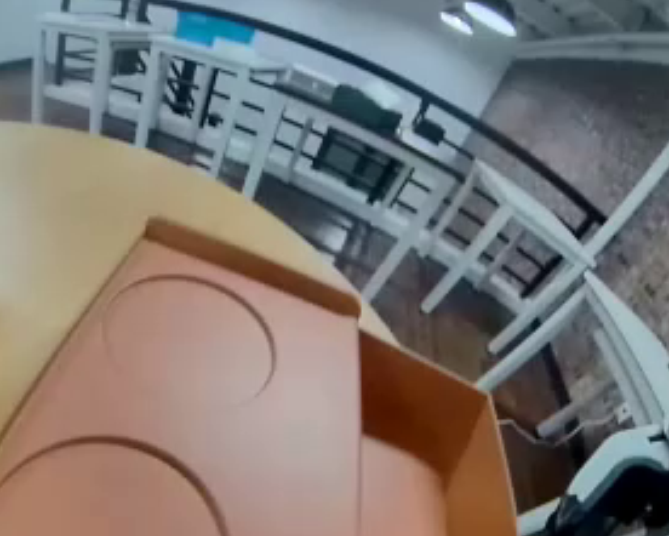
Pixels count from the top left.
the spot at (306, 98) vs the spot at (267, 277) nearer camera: the spot at (267, 277)
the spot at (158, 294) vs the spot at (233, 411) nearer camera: the spot at (233, 411)
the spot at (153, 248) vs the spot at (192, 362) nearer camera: the spot at (192, 362)
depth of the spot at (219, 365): 14.5 centimetres
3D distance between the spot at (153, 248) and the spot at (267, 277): 6.4 centimetres
